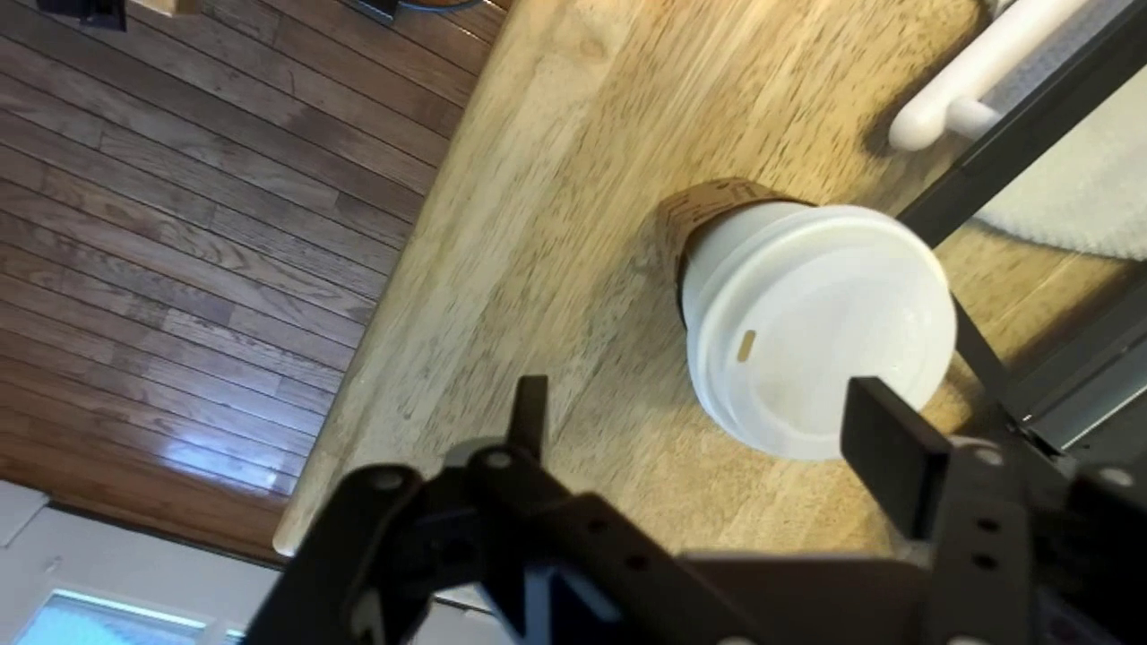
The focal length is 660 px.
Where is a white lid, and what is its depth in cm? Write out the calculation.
Location: (834, 339)
Edges: (707, 411), (937, 264)
Size in pixels = sqrt((937 - 707)^2 + (411 - 264)^2) = 273 px
True size ≈ 8.3 cm
Distance = focal length * true size / size in pixels = 660 * 8.3 / 273 = 20.1 cm
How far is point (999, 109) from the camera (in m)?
0.263
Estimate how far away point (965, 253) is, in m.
0.327
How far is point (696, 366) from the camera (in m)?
0.213
